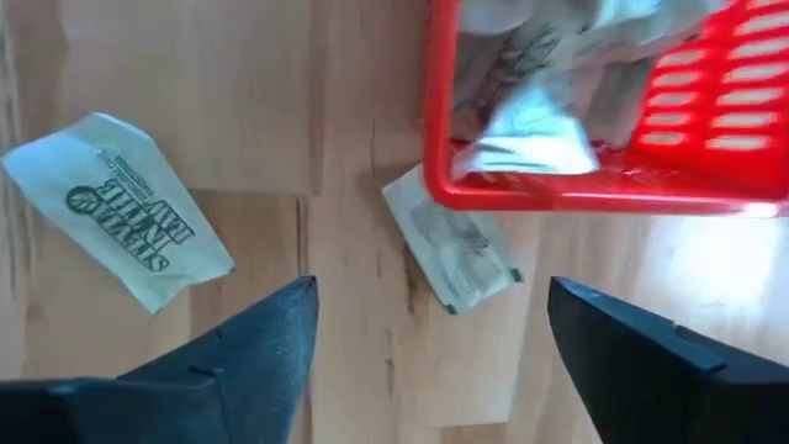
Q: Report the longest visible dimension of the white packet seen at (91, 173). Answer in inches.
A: About 2.3in
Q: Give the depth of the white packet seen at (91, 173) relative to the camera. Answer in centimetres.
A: About 11.5cm
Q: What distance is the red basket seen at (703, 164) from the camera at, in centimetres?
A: About 13.3cm
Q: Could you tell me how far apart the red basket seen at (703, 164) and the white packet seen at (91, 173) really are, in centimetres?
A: About 19.1cm
